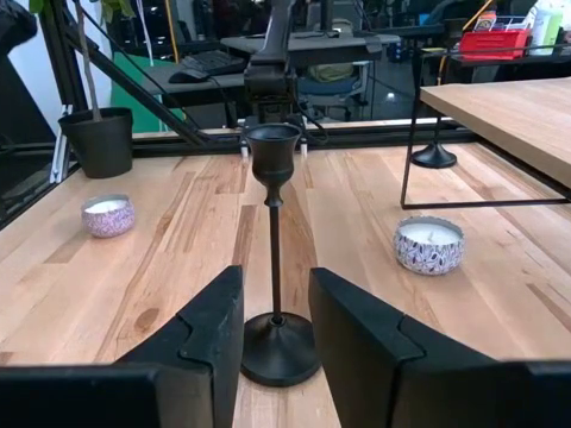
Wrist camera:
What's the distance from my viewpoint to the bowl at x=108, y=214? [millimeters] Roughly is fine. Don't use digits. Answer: four hundred fifty-eight millimetres
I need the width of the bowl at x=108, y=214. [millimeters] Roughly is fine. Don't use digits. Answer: fifty-nine millimetres
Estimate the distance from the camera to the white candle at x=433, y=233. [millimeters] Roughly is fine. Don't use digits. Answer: three hundred seventy millimetres
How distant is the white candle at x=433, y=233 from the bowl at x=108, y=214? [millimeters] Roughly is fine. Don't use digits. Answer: three hundred fifty-five millimetres
